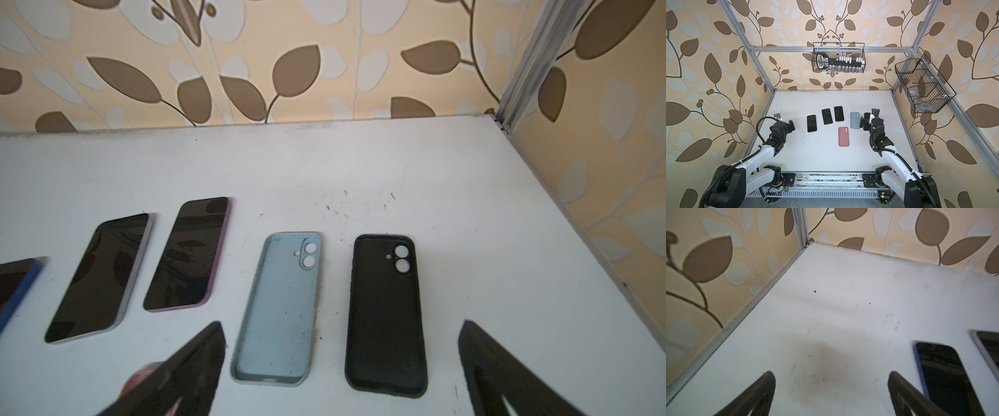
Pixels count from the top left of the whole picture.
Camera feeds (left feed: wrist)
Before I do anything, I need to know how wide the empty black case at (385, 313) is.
It measures about 7.4 centimeters.
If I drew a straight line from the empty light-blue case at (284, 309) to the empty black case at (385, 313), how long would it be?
10.8 centimeters
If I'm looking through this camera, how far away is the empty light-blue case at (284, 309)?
The camera is 25.4 centimeters from the empty light-blue case at (284, 309).
